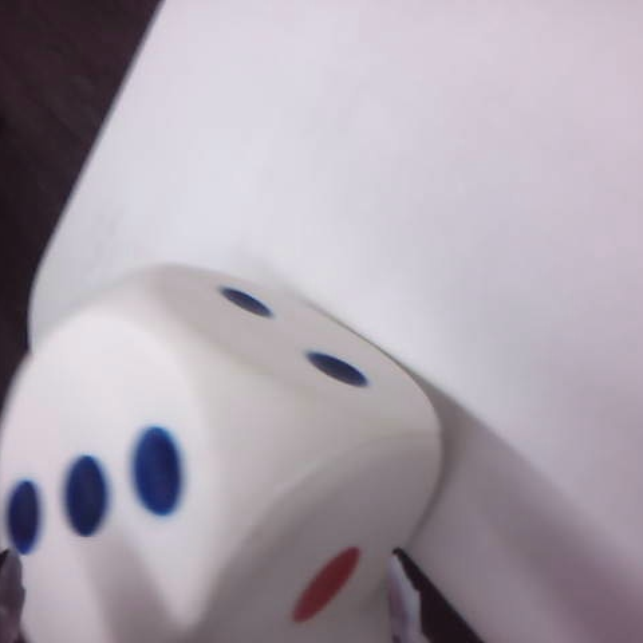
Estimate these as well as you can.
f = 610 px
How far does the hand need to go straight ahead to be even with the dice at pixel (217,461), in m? That'd be 0.012 m.
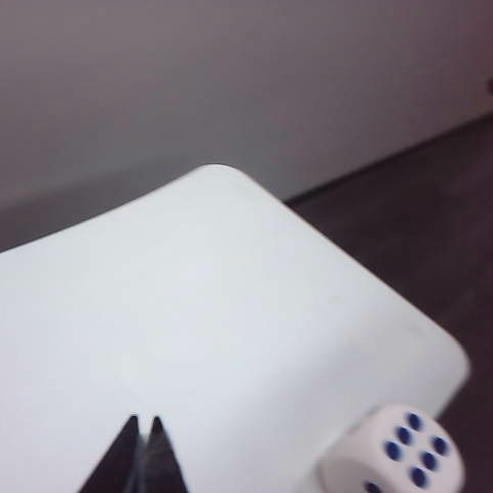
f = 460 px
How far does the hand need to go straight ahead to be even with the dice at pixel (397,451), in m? That'd be 0.181 m.
